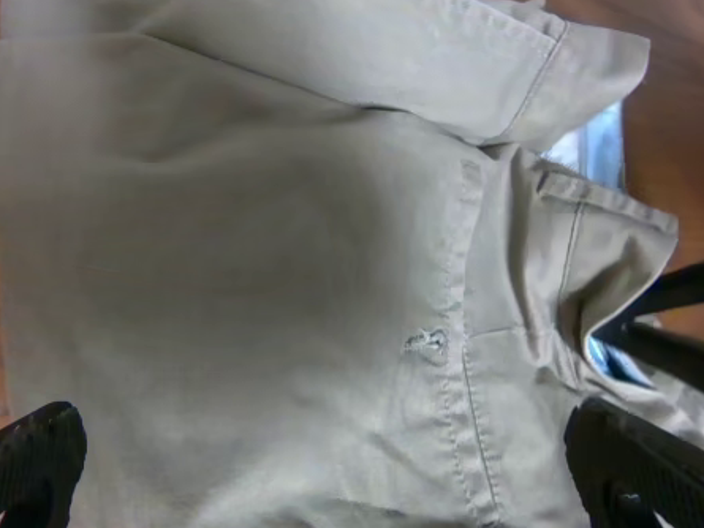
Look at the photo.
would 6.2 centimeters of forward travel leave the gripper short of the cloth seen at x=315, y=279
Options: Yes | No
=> Yes
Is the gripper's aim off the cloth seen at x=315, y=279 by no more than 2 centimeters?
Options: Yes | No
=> No
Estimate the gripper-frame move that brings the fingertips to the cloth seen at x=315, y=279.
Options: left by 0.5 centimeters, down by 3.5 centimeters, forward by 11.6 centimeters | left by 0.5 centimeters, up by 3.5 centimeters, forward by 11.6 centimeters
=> left by 0.5 centimeters, down by 3.5 centimeters, forward by 11.6 centimeters
